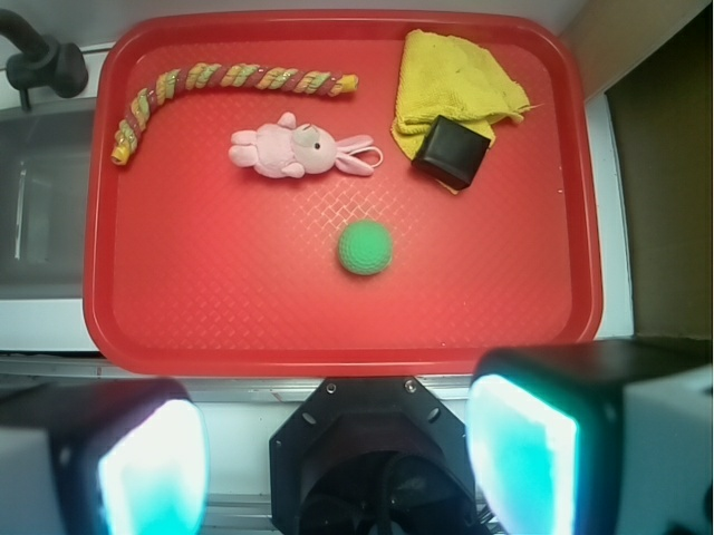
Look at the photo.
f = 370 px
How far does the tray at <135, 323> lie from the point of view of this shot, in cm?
28.5 centimeters from the camera.
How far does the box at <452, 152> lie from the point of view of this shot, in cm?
27.4 centimeters from the camera.
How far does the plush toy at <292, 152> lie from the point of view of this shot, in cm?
27.1 centimeters from the camera.
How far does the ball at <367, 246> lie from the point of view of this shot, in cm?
26.4 centimeters from the camera.
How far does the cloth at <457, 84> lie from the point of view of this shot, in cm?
28.2 centimeters from the camera.
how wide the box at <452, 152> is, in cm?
It measures about 4.6 centimeters.
